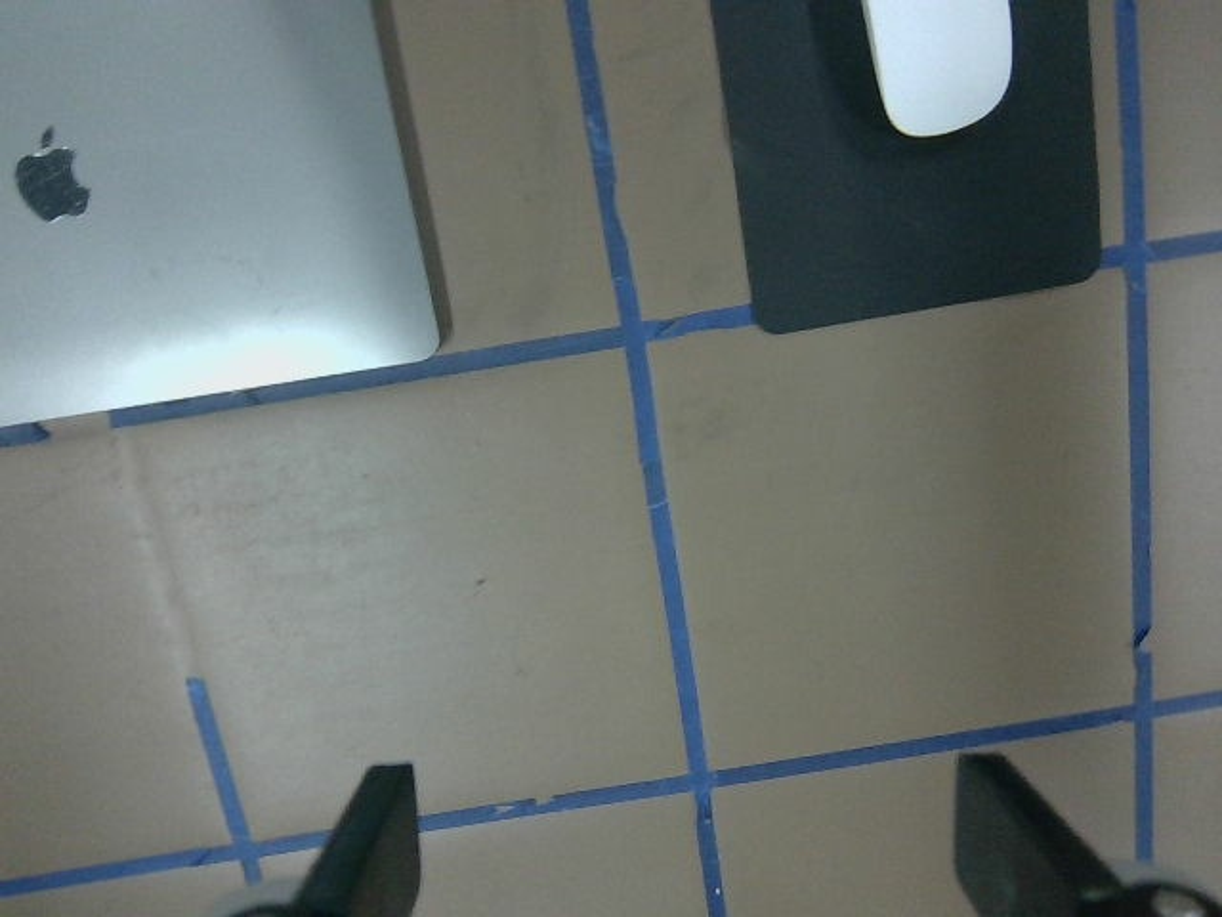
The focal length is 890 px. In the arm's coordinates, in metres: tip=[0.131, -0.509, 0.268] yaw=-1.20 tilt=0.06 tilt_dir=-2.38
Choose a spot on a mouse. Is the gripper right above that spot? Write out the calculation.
Mouse: pixel (944, 52)
Where the gripper would land: (627, 483)
Offset right in the image ≈ 0.135 m
Offset up in the image ≈ 0.187 m
Image right, in the arm's axes = (cos(yaw), sin(yaw)) = (cos(-1.20), sin(-1.20)) = (0.362, -0.932)
Image up, in the arm's axes = (-sin(yaw), cos(yaw)) = (0.932, 0.362)
Move = offset right × image right + offset up × image up = 0.135 × (0.362, -0.932) + 0.187 × (0.932, 0.362) = (0.223, -0.058) m
New position = tip + move = (0.131, -0.509) + (0.223, -0.058) = (0.354, -0.567) m
Distance to move = √(0.223² + (-0.058)²) = 0.230 m
Lined up (within 0.02 m)? 0.230 ≥ 0.02, so no
